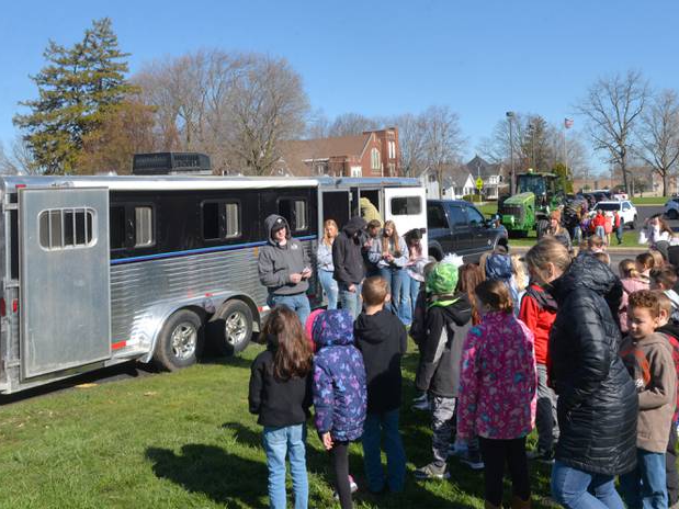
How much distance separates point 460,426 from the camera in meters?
4.61

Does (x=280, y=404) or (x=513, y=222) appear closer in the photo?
(x=280, y=404)

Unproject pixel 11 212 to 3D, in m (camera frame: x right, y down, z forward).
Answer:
(-3.41, -0.44, 7.89)

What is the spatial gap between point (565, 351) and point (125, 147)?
39.1m

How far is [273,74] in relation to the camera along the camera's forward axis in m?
52.8

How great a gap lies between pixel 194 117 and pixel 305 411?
4890cm

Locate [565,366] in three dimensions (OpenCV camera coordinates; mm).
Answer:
(1115, 555, 3785)

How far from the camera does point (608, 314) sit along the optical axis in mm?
3772

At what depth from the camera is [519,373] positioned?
4.46 metres

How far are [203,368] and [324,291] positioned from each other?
226 centimetres

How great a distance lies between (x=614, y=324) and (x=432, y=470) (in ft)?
7.38

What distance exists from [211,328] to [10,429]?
3.46 metres

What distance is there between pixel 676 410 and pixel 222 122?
49218mm

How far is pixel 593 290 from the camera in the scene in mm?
3836

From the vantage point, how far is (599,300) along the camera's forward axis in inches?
149

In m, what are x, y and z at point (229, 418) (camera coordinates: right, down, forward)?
(-1.05, 1.57, 7.29)

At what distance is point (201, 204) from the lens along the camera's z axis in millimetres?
10168

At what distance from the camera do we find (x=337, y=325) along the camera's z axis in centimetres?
463

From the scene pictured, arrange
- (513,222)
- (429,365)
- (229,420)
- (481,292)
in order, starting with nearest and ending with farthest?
(481,292) → (429,365) → (229,420) → (513,222)

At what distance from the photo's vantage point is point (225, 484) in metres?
5.59

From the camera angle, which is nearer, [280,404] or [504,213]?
[280,404]

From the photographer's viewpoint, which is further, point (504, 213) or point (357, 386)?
point (504, 213)

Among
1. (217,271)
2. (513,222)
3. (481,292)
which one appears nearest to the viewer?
(481,292)
